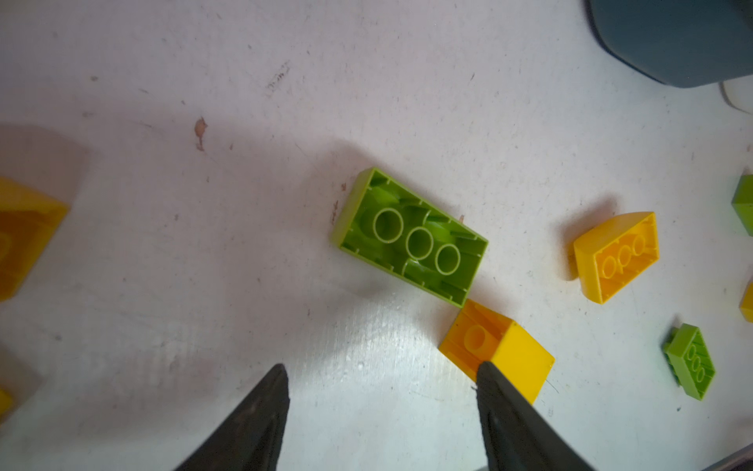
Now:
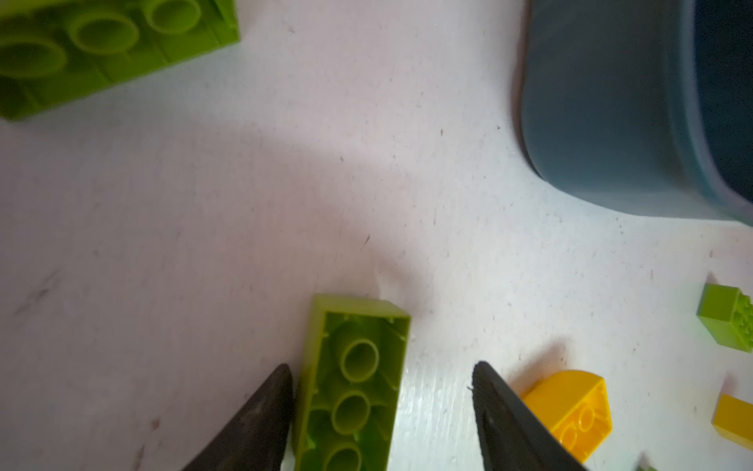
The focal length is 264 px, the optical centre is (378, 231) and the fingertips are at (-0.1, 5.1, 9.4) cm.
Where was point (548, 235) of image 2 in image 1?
[605, 101]
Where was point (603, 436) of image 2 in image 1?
[651, 262]
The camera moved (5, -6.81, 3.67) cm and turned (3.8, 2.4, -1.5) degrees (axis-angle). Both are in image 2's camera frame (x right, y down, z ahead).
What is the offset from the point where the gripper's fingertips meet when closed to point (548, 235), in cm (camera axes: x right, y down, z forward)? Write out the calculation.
In image 1: (605, 101)
Lens distortion: small, but non-square pixels can throw off triangulation
Depth by eye ≈ 15.1 cm
Right of the camera = (x - centre x) * depth / focal length = (548 - 378) * 15.1 / 264 = 9.7 cm
Down from the camera = (y - centre y) * depth / focal length = (235 - 231) * 15.1 / 264 = 0.2 cm
From the fingertips = (right, down, depth) - fingertips = (9.7, 0.2, 15.1) - (-0.1, 5.1, 9.4) = (9.8, -4.9, 5.7) cm
Would the fingertips close on that exact spot? no
